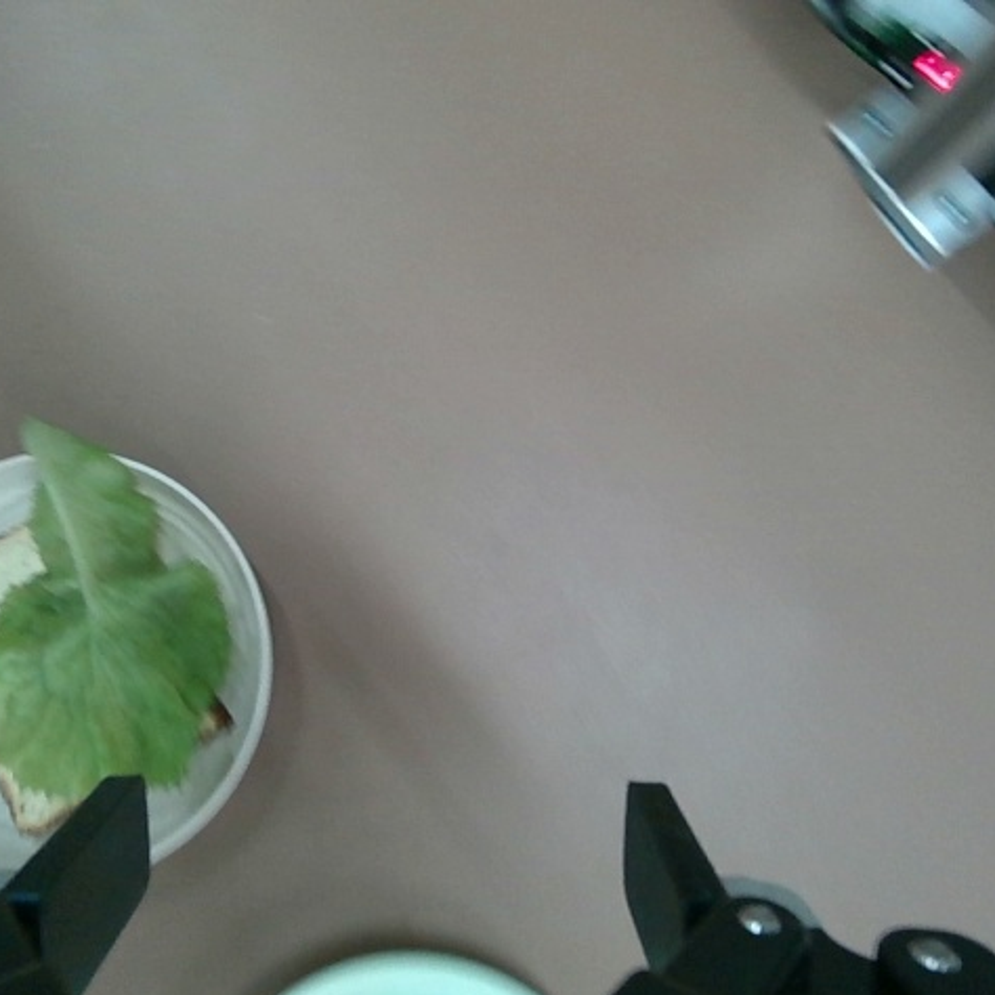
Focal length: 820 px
Is the gripper going to be short of the mint green plate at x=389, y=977 even after moving 22 cm in the direction it points? Answer yes or no.
Answer: No.
how much up/down does the arm need to go, in the end effector's frame, to face the mint green plate straight on
I need it in centimetres.
Answer: 17.0 cm down.
How far up or down in the gripper frame must the TCP shift to be aligned with the bread slice? I need it in centimetres.
Answer: 0.7 cm up.
how much further forward from the fingertips to the crinkly green lettuce leaf
I need it in centimetres.
Answer: 16.7 cm.
Camera view: the crinkly green lettuce leaf left or right of the gripper?
Answer: Left.
What's the left-right separation from the fingertips to the mint green plate? I need it in centimetres.
Answer: 1.3 cm left.
How far forward along the tool axis does the bread slice sit relative to the gripper's fingertips? I need it in centimetres.
Answer: 23.0 cm.
Estimate how far the bread slice sits to the left or right of the gripper tips. I need it in centimetres.
Answer: 20.0 cm left.
